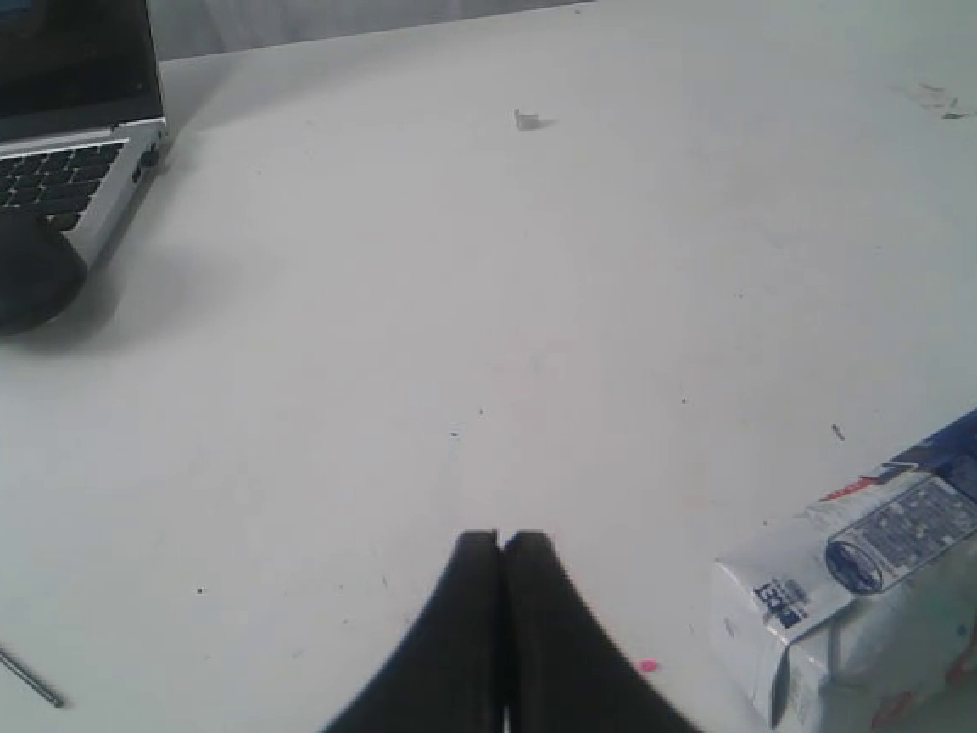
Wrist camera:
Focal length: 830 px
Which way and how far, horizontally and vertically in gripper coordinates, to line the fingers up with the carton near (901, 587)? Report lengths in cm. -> 9.2 cm to the right, then 4.2 cm down
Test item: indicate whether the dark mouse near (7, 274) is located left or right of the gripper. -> left
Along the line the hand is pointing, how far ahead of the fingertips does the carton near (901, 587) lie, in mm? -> about 61 mm
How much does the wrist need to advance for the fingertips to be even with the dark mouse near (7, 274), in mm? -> about 283 mm
